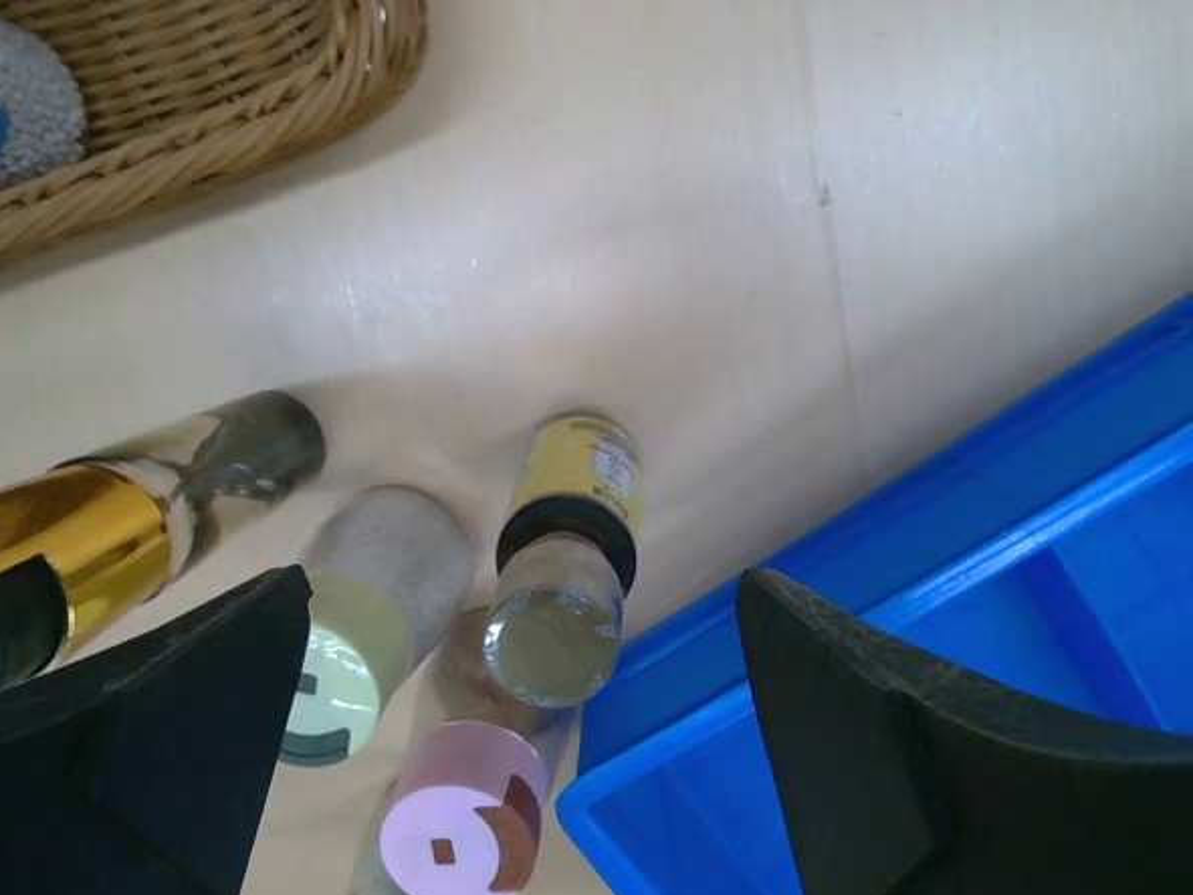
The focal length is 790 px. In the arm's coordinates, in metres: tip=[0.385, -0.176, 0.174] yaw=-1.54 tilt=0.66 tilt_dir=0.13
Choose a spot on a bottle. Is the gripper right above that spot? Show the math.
Bottle: pixel (568, 546)
Going straight down, the gripper lands at: (533, 548)
Offset right in the picture ≈ 0.007 m
Offset up in the picture ≈ -0.001 m
Picture right, in the arm's axes = (cos(yaw), sin(yaw)) = (cos(-1.54), sin(-1.54)) = (0.031, -1.000)
Picture up, in the arm's axes = (-sin(yaw), cos(yaw)) = (1.000, 0.031)
Move = offset right × picture right + offset up × picture up = 0.007 × (0.031, -1.000) + (-0.001) × (1.000, 0.031) = (-0.001, -0.007) m
Goal = tip + move = (0.385, -0.176) + (-0.001, -0.007) = (0.384, -0.183) m
Length of the move = √((-0.001)² + (-0.007)²) = 0.007 m
Lined up (within 0.02 m)? 0.007 < 0.02, so yes
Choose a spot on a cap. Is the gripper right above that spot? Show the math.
Cap: pixel (463, 819)
Going straight down, the gripper lands at: (533, 548)
Offset right in the picture ≈ -0.026 m
Offset up in the picture ≈ -0.093 m
Picture right, in the arm's axes = (cos(yaw), sin(yaw)) = (cos(-1.54), sin(-1.54)) = (0.031, -1.000)
Picture up, in the arm's axes = (-sin(yaw), cos(yaw)) = (1.000, 0.031)
Move = offset right × picture right + offset up × picture up = -0.026 × (0.031, -1.000) + (-0.093) × (1.000, 0.031) = (-0.094, 0.023) m
Goal = tip + move = (0.385, -0.176) + (-0.094, 0.023) = (0.291, -0.153) m
Length of the move = √((-0.094)² + 0.023²) = 0.097 m
Lined up (within 0.02 m)? 0.097 ≥ 0.02, so no
